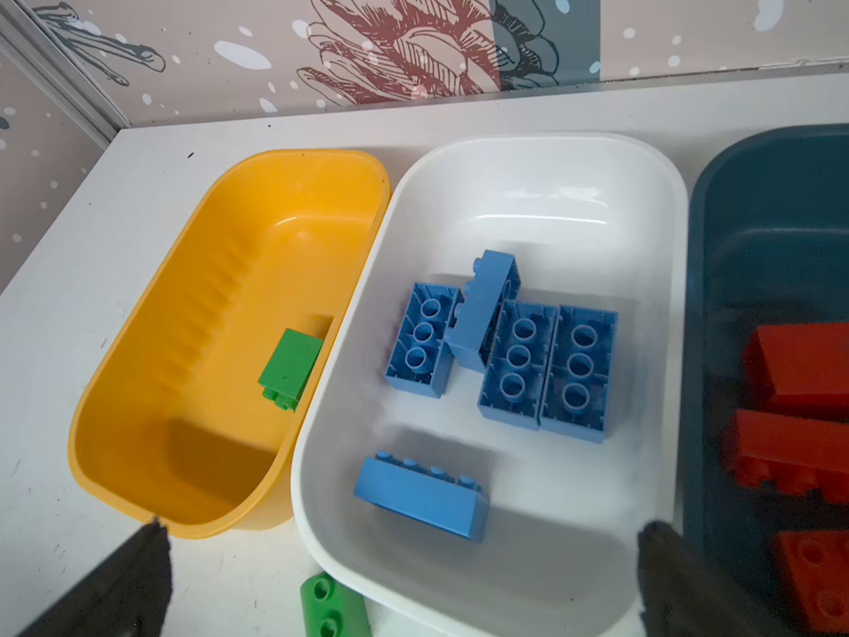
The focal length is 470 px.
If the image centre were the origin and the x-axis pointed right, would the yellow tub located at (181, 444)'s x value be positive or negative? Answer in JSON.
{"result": "negative"}
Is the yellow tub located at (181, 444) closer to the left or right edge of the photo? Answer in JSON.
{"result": "left"}
